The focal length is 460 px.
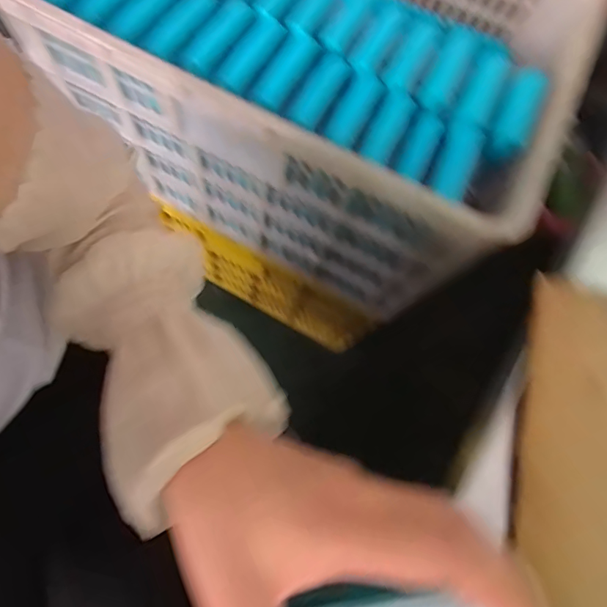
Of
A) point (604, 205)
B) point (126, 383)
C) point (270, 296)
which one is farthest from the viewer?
point (270, 296)

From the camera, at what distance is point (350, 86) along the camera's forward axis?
1.489ft

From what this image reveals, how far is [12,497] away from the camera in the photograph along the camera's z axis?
38.0 cm

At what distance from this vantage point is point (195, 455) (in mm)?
212

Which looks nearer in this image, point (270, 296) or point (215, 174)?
point (215, 174)

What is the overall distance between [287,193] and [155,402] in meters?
0.349

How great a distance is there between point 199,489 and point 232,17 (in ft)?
1.508

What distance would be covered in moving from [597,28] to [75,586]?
0.731 metres

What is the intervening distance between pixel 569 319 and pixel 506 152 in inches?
8.04

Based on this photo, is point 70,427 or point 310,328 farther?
point 310,328

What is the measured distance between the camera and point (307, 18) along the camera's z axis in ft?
1.509

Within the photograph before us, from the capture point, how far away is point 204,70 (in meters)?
0.427

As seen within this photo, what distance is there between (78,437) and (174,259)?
205 mm

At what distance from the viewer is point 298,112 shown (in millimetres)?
437

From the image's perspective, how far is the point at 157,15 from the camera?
436 mm

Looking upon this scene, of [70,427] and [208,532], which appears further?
[70,427]

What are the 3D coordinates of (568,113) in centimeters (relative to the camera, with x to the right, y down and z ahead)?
(26.4, -19.1, 44.2)

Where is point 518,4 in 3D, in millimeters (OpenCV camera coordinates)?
(289, -404, 569)

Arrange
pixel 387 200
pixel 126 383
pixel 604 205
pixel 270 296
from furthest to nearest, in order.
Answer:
pixel 270 296, pixel 387 200, pixel 604 205, pixel 126 383

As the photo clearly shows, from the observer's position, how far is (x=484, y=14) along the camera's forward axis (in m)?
0.606

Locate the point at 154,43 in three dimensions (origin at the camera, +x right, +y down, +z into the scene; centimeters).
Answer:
(-15.1, -26.3, 42.1)

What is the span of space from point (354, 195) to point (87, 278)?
282mm

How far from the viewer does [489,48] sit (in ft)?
1.613
